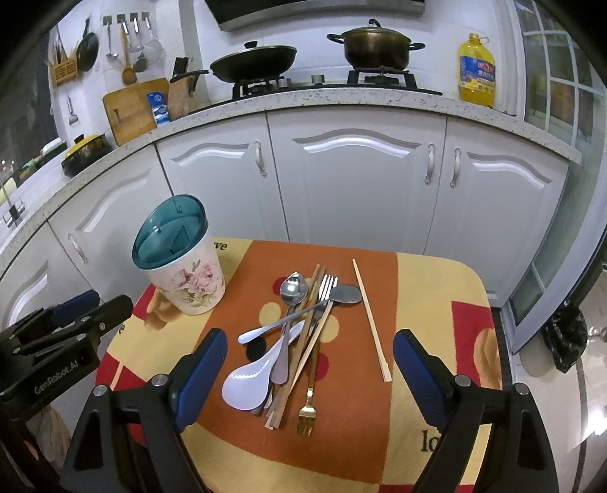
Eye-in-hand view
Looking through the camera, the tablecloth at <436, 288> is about 31.3 cm away.
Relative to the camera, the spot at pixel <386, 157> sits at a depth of 51.2 cm.
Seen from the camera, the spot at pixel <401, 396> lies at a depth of 21.5 cm.
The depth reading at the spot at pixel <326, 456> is 17.8 cm.
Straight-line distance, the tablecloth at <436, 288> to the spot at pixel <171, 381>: 34.7 cm.
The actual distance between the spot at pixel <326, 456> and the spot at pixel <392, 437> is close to 7.0 cm.
